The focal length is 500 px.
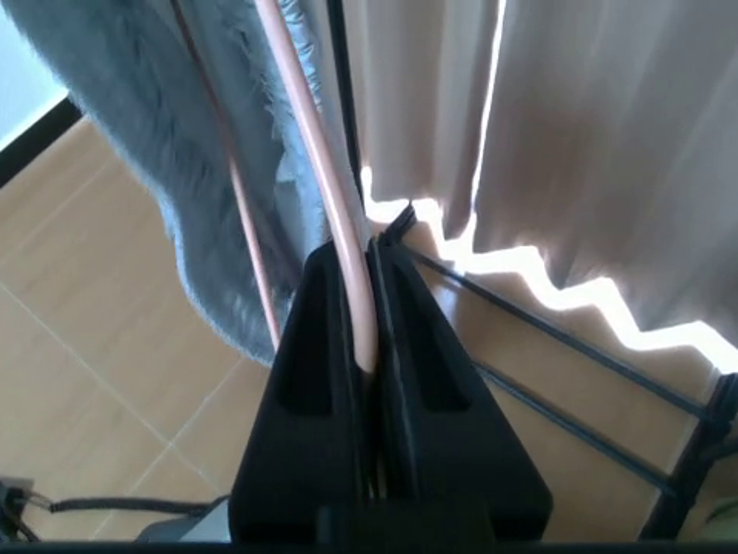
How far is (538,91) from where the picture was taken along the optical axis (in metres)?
0.79

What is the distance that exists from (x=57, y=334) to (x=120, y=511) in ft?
1.68

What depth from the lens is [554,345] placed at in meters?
1.11

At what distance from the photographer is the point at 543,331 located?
1.13 metres

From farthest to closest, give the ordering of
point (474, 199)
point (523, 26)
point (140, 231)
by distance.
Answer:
point (140, 231) → point (474, 199) → point (523, 26)

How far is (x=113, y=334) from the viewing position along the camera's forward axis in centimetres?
123.9

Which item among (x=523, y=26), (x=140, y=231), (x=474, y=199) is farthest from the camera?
(x=140, y=231)

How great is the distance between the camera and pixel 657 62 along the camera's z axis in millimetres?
649

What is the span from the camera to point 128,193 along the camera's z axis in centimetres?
145.0

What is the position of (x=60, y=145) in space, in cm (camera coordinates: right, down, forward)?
(-103.1, -44.2, 158.3)

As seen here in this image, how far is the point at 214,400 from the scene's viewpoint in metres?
1.12

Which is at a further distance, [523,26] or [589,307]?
[589,307]

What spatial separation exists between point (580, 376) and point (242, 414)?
727 mm

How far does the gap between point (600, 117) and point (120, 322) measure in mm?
1152

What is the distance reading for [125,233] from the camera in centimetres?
138.5

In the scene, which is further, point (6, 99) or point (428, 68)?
point (6, 99)

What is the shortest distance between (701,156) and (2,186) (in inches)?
73.33

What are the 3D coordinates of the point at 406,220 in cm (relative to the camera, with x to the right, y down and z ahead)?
(9.4, -14.0, 127.5)

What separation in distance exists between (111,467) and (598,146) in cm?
115.9

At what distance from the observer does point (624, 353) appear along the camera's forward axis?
1.09 m

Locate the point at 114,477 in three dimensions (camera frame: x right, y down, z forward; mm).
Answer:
(-570, 452, 1070)

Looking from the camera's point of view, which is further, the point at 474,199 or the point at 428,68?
the point at 474,199

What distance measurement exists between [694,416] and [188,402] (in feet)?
3.44
